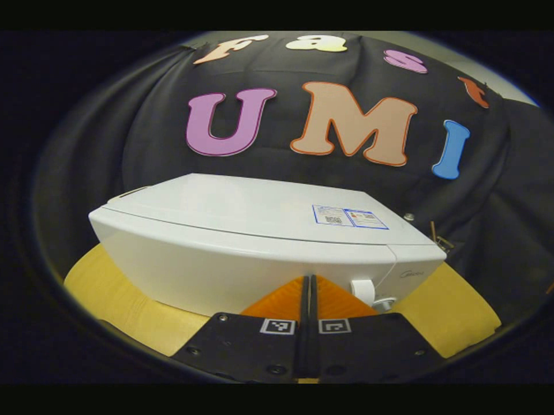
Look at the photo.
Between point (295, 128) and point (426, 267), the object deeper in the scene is point (295, 128).
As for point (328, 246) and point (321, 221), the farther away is point (321, 221).
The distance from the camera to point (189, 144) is 53 centimeters.
